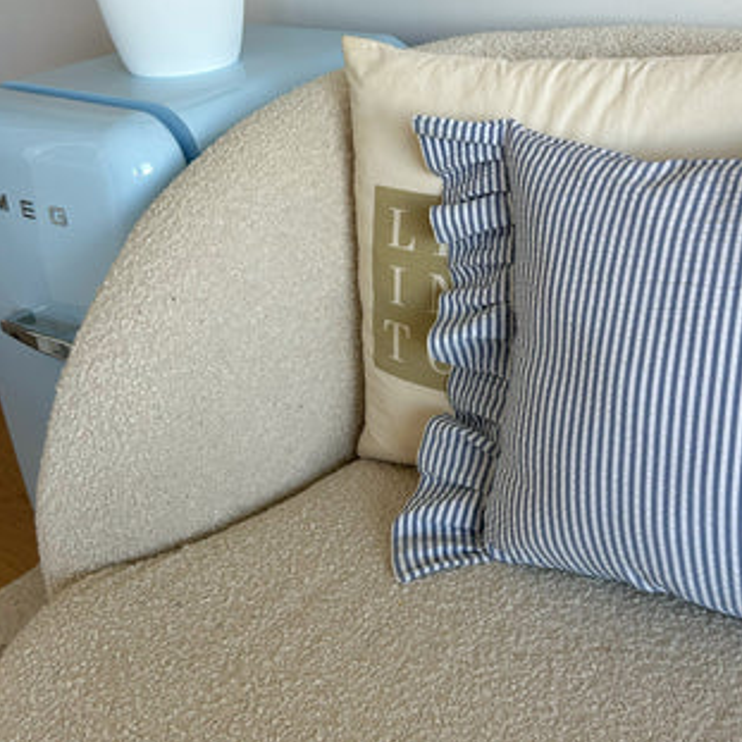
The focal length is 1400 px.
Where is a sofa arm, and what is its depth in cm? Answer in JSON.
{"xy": [213, 349], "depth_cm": 135.7}
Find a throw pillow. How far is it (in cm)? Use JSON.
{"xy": [549, 103], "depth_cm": 134.2}
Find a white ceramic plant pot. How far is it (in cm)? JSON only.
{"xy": [172, 5], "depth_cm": 155.9}
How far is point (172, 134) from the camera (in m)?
1.51
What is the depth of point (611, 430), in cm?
116.0
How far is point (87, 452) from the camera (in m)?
1.29
